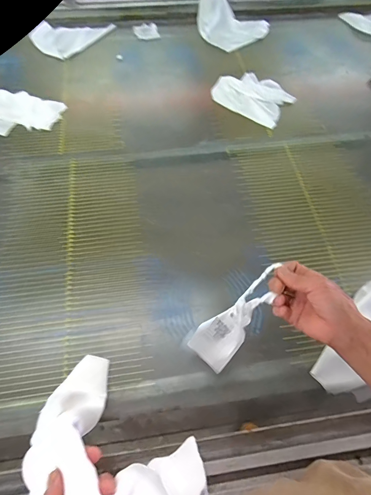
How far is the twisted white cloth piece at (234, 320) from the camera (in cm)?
48.6
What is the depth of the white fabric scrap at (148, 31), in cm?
98.9
